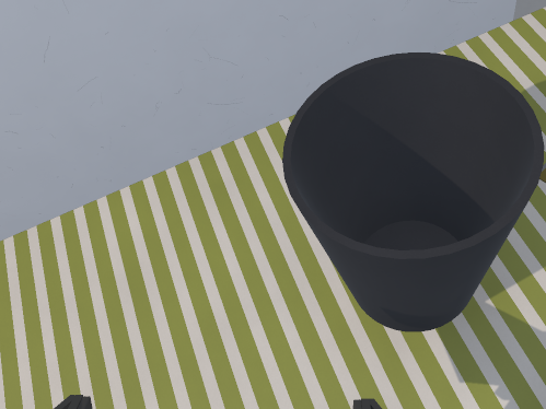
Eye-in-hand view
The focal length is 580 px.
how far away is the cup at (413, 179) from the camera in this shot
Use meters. About 0.271 meters
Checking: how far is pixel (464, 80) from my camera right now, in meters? About 0.216 meters
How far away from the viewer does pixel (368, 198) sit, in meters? About 0.275 meters
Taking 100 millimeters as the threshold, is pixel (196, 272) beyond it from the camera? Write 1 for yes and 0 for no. 1
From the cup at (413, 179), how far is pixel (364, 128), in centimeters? About 4.4 centimeters
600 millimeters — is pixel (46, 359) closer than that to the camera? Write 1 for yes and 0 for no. 1
